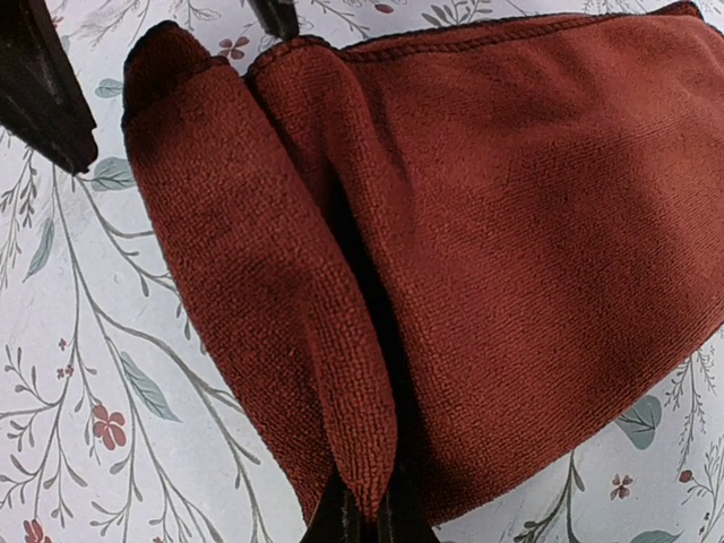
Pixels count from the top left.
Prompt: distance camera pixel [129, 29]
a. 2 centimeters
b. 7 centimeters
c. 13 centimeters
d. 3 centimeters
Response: c.

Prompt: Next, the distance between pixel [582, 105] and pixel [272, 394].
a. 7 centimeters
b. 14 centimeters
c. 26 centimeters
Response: b.

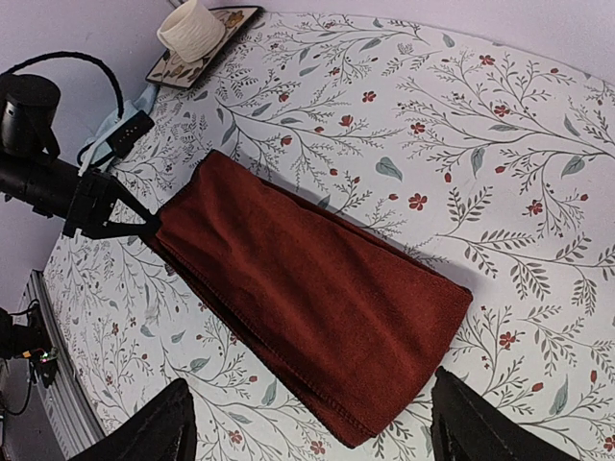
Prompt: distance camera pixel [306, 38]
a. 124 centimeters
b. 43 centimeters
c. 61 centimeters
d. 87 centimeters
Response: b.

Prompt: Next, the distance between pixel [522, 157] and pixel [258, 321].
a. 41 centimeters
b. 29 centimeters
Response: b.

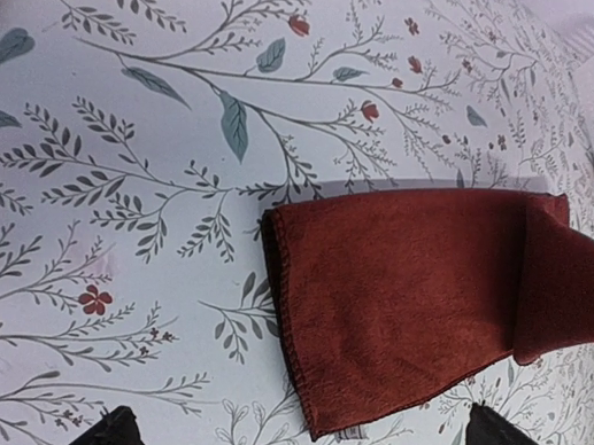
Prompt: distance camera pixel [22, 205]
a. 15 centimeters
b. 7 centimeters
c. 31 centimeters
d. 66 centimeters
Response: a.

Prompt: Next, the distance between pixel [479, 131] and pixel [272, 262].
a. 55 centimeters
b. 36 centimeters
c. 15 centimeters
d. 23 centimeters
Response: d.

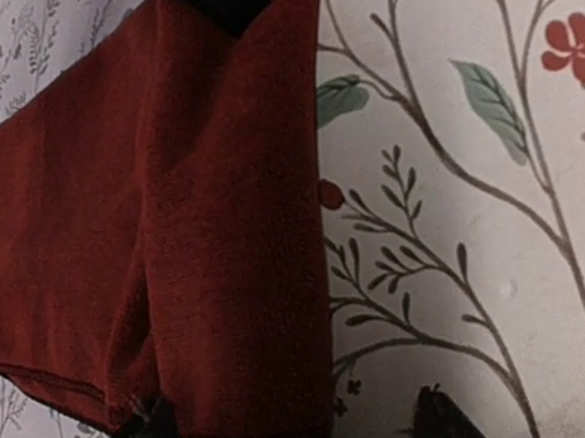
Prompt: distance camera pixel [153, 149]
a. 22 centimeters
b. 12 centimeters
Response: b.

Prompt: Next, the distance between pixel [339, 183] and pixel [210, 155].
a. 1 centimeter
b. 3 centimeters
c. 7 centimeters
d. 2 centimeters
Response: b.

